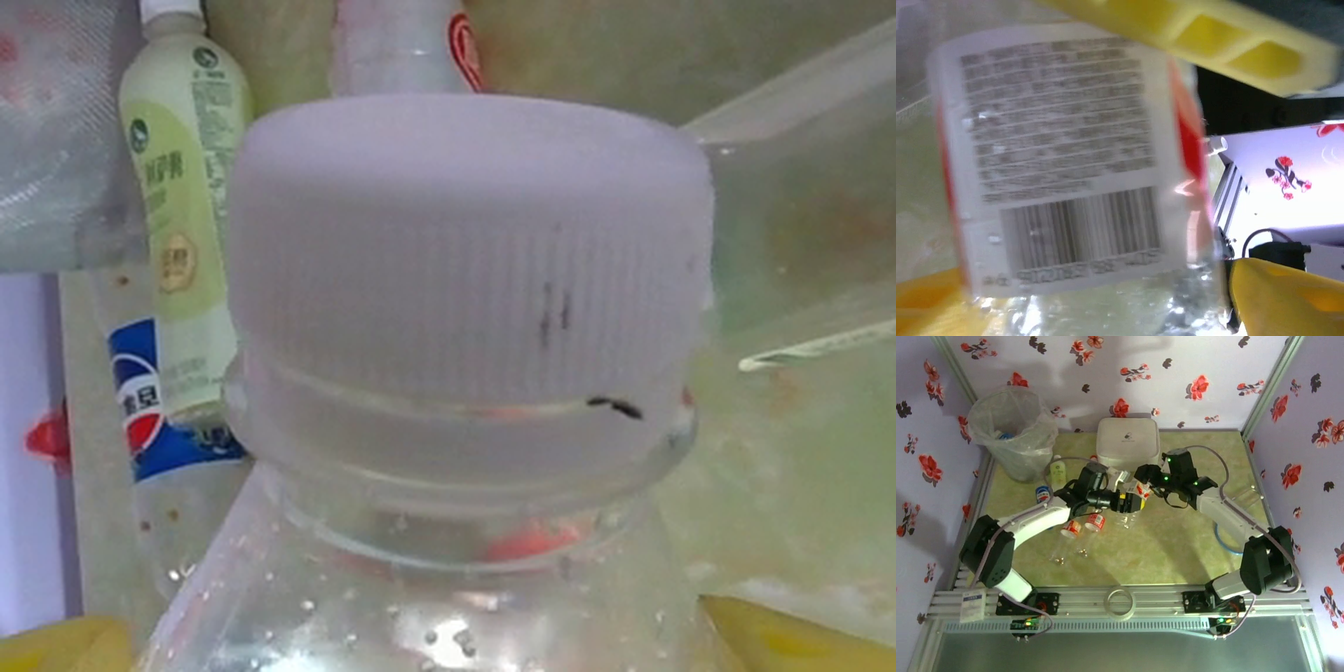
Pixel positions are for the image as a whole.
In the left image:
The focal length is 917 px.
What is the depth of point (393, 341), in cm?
7.4
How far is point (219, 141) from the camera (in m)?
0.425
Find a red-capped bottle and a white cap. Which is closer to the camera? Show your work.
Red-capped bottle: at (399, 10), depth ≈ 31.5 cm
White cap: at (470, 281), depth ≈ 7.1 cm
Comparison: 7.1 < 31.5
Closer to the camera: white cap
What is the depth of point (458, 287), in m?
0.072
